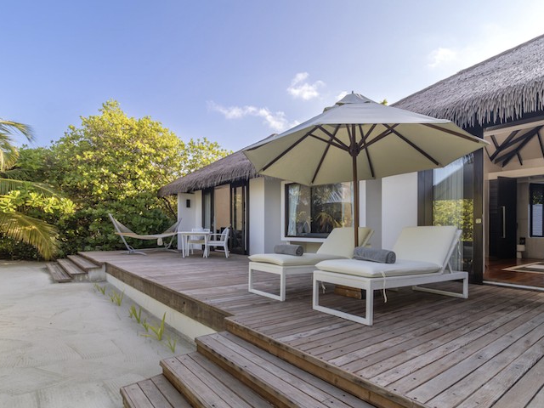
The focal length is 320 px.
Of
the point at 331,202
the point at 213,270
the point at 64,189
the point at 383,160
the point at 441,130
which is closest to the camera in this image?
the point at 441,130

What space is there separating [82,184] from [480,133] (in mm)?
9924

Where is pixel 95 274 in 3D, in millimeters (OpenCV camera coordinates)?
(-3714, 1476, 6625)

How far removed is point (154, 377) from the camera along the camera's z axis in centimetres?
220

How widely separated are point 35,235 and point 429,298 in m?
9.13

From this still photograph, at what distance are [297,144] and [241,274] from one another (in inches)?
87.8

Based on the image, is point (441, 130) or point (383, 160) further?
point (383, 160)

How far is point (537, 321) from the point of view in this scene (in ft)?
8.21

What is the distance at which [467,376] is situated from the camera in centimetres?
156

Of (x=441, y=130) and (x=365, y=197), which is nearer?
(x=441, y=130)

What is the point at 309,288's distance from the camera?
382 cm

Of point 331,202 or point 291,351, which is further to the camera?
point 331,202

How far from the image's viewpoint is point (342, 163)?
4298 mm

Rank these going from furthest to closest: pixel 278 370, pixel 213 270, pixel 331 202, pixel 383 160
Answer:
1. pixel 331 202
2. pixel 213 270
3. pixel 383 160
4. pixel 278 370

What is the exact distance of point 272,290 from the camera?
3.66m

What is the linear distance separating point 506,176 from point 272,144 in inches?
283

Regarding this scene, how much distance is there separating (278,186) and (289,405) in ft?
20.7

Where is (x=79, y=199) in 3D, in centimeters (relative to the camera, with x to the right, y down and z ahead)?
(-603, -15, 986)

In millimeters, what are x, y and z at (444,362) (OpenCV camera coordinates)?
(939, 860, 1718)

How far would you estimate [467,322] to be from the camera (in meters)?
2.46

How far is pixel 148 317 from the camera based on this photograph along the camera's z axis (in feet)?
13.8

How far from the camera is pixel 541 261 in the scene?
730cm

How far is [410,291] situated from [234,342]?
2.39m
